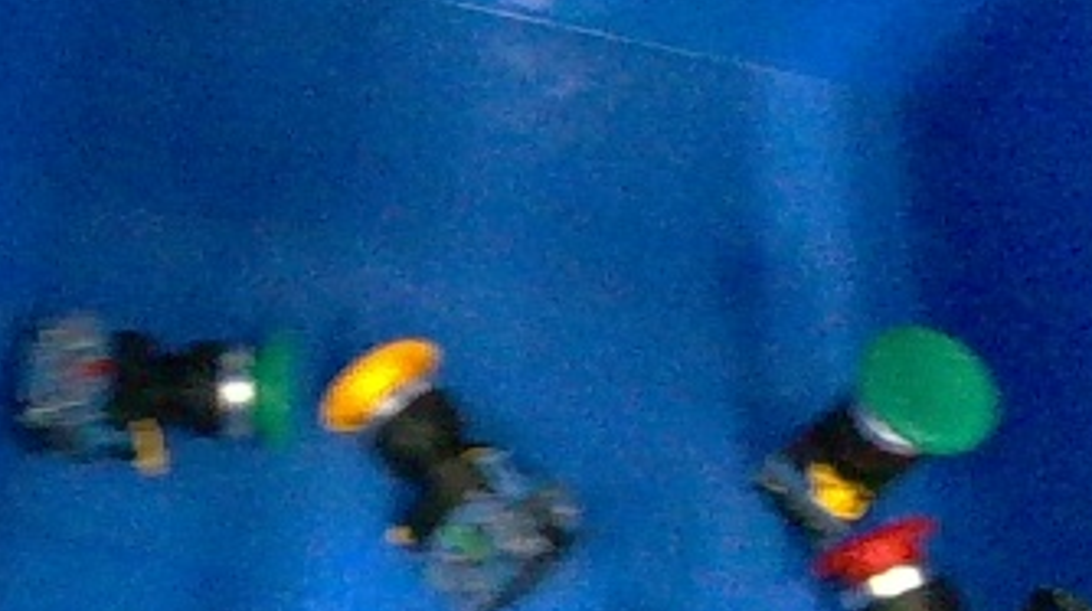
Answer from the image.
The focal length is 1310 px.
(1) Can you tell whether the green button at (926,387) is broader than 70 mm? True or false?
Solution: false
